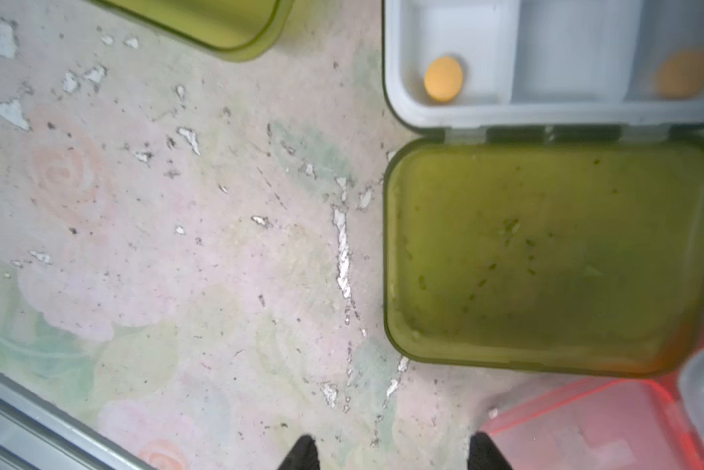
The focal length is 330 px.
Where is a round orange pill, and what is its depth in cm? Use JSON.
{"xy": [445, 71], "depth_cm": 10.3}
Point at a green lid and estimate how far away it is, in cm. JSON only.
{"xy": [550, 249], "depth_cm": 11.5}
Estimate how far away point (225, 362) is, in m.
0.146
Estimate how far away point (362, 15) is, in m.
0.107
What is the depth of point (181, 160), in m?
0.127
